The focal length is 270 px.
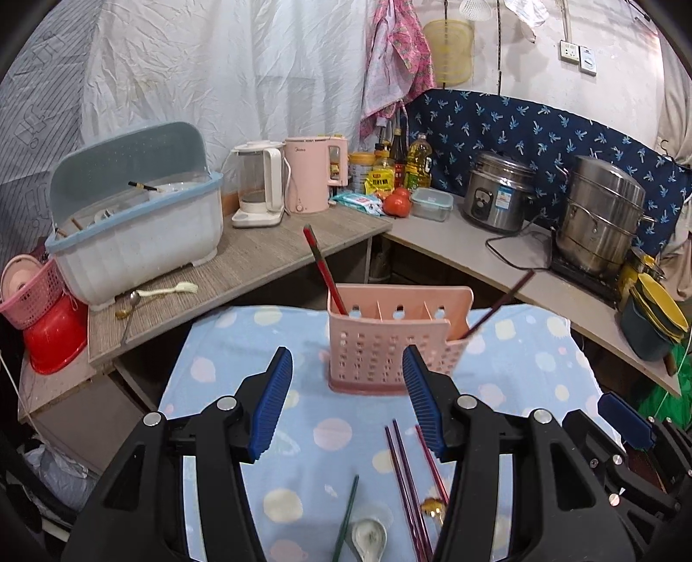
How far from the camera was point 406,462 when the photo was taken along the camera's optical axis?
0.27 meters

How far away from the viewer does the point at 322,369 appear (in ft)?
1.28

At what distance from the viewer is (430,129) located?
1.10 metres

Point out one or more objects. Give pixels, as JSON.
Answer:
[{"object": "white ceramic spoon", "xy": [370, 538]}, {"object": "green chopstick", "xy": [346, 521]}]

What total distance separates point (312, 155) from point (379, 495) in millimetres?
780

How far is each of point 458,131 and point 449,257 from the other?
74.7 centimetres

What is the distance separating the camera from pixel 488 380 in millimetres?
368

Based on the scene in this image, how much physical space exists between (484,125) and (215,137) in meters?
1.04

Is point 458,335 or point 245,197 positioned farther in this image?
point 245,197

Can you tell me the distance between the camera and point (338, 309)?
328mm

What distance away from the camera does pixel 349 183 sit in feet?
3.23

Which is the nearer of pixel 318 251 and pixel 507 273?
pixel 318 251

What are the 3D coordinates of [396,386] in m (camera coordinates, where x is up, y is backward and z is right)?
(-0.150, -0.354, 0.071)

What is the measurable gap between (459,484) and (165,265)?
1.883 ft

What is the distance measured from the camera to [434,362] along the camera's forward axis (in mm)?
329

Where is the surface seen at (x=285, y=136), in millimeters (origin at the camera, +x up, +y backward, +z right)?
(506, -827, -214)

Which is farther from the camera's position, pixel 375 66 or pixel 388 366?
pixel 375 66

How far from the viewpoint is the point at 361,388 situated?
14.07 inches
